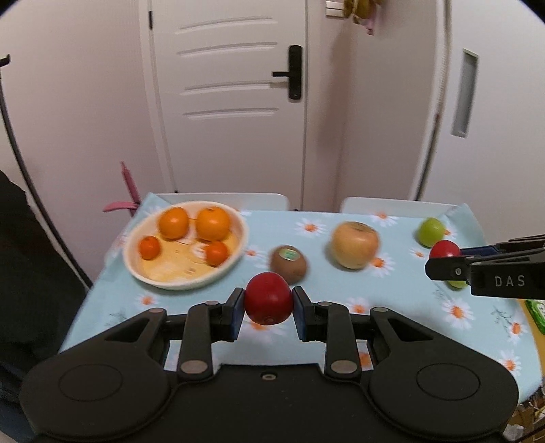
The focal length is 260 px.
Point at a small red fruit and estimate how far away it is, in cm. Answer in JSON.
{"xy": [445, 248], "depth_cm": 17.5}
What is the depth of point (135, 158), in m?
1.119
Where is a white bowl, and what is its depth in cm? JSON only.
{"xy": [148, 226], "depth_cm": 42.3}
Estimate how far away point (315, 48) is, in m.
0.947
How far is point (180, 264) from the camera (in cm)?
37.9
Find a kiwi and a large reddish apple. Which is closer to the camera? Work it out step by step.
Kiwi: pixel (288, 262), depth ≈ 33.9 cm
Large reddish apple: pixel (267, 299), depth ≈ 13.8 cm
Depths: 13.8 < 33.9
Closer: large reddish apple
